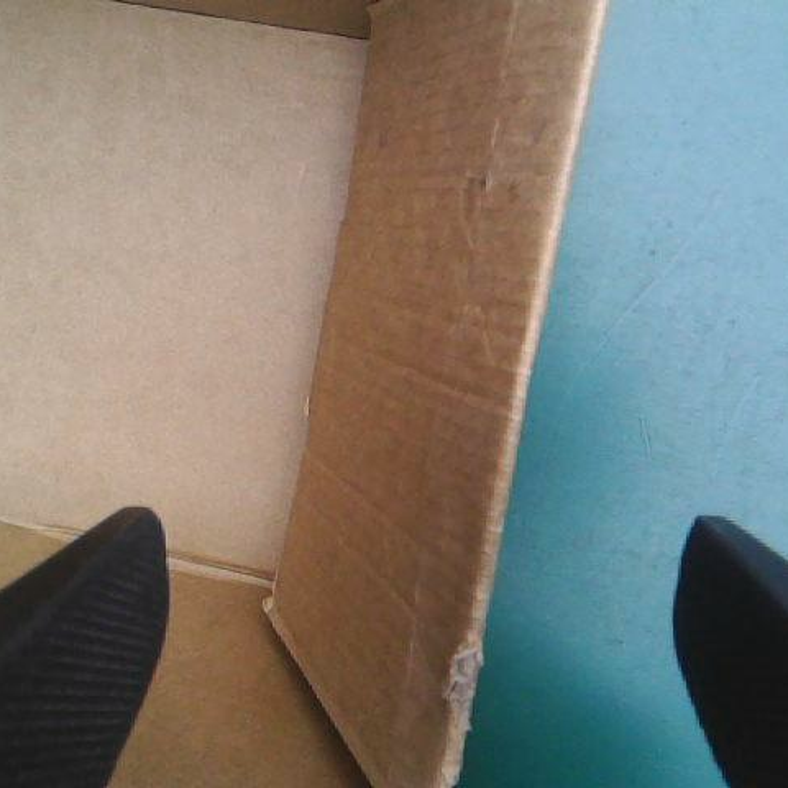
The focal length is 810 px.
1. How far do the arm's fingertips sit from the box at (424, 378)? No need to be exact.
About 6 cm
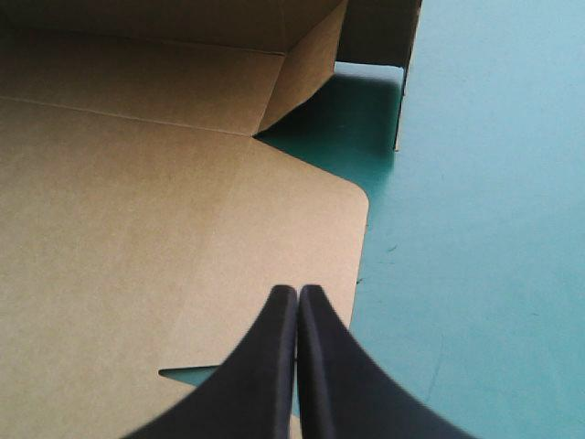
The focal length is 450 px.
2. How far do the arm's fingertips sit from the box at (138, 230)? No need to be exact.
About 20 cm
